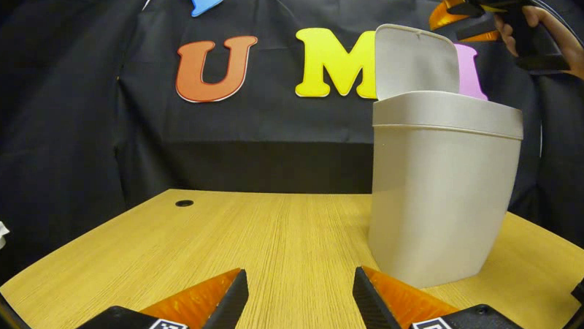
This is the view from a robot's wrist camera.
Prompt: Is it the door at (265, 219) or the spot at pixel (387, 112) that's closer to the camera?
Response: no door in this image

Prompt: Checking: how far is the white garbage bin at (439, 191) from the spot at pixel (177, 172)?
Response: around 752 mm

Prompt: How far is the spot at pixel (250, 270) from the spot at pixel (201, 101)?
Response: around 606 mm

